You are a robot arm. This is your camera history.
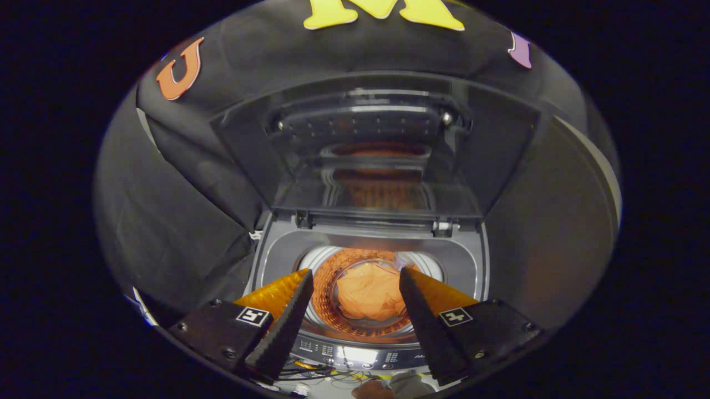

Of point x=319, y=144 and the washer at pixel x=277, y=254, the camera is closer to point x=319, y=144.
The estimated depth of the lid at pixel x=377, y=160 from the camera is 18 centimeters.
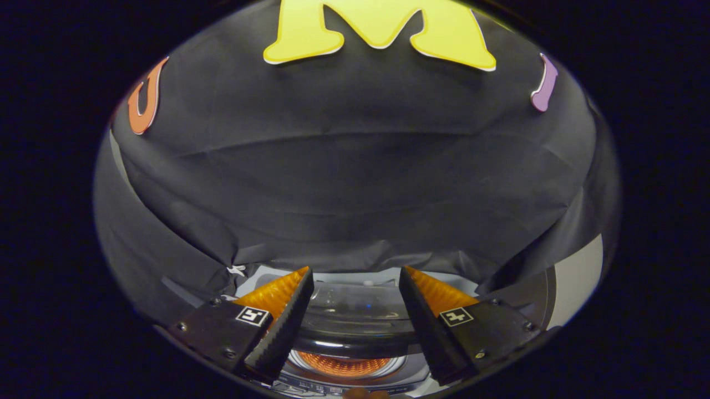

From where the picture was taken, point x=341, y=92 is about 23 centimeters away.
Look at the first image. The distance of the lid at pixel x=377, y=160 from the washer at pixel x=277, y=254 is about 22 centimeters.
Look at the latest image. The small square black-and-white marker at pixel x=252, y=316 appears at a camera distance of 6 centimeters.
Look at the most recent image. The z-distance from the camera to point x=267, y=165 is 37 centimeters.
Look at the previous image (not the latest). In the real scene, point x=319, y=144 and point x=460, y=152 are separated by 15 centimeters, point to point.
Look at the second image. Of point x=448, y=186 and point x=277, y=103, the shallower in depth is point x=277, y=103.
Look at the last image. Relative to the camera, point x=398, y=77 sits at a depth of 21 centimeters.
